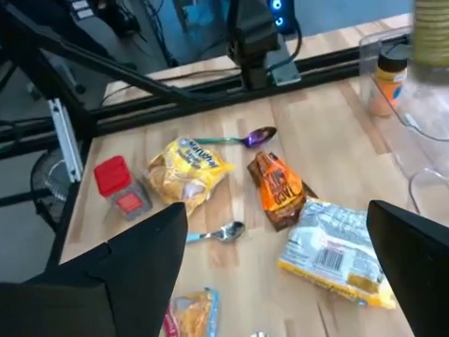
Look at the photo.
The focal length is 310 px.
Q: To reach the small orange-brown packet, does the black lid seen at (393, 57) need to go left or right, judging by the image?
A: left
Q: Would the fingertips move past the black lid with the gripper advancing 20 cm? True or false?
A: false
Q: Quick one: in the image, is the black lid down or up from the small orange-brown packet?
A: up
